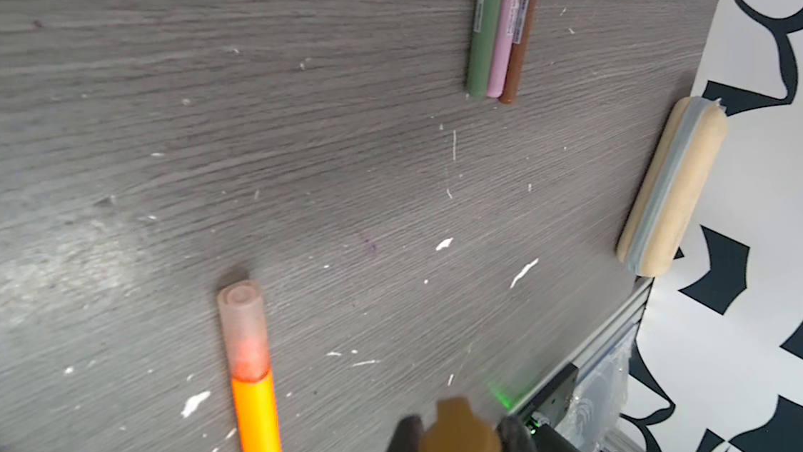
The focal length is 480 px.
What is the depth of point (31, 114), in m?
0.122
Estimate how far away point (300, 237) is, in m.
0.198
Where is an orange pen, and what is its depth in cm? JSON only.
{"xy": [257, 416], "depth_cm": 19.5}
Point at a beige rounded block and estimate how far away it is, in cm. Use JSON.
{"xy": [672, 188], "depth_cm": 47.1}
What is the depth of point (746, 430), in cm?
63.0
